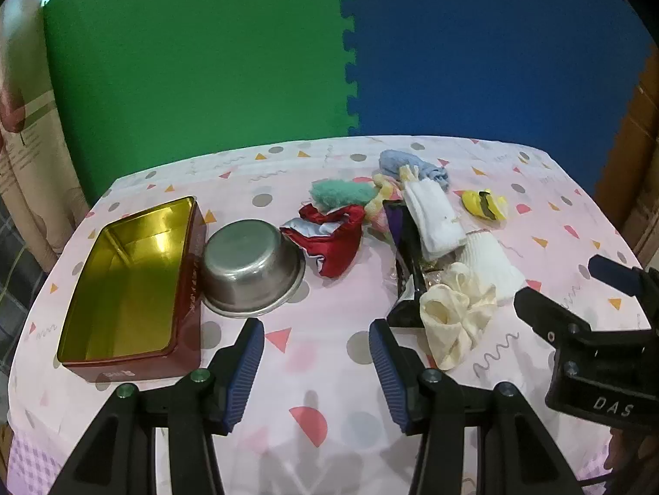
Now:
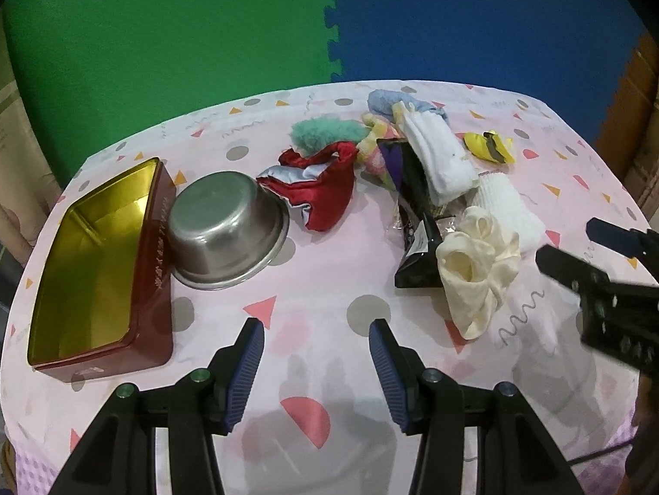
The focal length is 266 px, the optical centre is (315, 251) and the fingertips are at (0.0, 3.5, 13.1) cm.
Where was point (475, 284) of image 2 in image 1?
[448, 326]
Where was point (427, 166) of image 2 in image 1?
[420, 228]
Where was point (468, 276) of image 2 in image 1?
[444, 320]
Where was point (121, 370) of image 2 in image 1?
[150, 376]
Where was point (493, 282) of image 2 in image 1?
[468, 325]
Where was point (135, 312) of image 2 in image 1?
[175, 329]
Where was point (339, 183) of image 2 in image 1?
[349, 239]
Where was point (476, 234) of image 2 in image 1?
[455, 287]
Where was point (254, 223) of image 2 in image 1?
[277, 267]
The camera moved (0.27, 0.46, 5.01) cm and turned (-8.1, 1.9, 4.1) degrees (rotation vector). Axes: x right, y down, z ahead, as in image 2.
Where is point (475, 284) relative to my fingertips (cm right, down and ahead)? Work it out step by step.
Match in image 1: (448, 326)
Lens distortion: noticeable, but triangulation still works here
Without the rotation = (448, 326) rotated by (8.1, -1.9, -4.1) degrees = (437, 277)
Disparity in x = 437 - 475 = -38 px
Pixels from centre = 437 - 315 = 122 px
Depth = (focal length × move right - pixels from centre × move ahead) / disparity = (266 × 0.27 - 122 × 5.01) / (-38) = (71.82 - 611.22) / (-38) = -539.4 / (-38) = 14.2 cm
Right of the camera ≈ 9.9 cm
Down from the camera ≈ 2.0 cm
From the fingertips = (right, down, depth) - fingertips = (9.9, 2.0, 14.2) - (0.0, 3.5, 13.1) = (9.9, -1.5, 1.1) cm
Would the fingertips close on that exact spot? no
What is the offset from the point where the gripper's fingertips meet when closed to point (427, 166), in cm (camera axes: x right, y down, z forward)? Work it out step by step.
Match in image 1: (420, 228)
Lens distortion: too large to triangulate
Depth by eye ≈ 18.8 cm
Right of the camera ≈ 8.8 cm
Down from the camera ≈ -6.7 cm
From the fingertips = (right, down, depth) - fingertips = (8.8, -6.7, 18.8) - (0.0, 3.5, 13.1) = (8.8, -10.2, 5.7) cm
Would the fingertips close on that exact spot? no
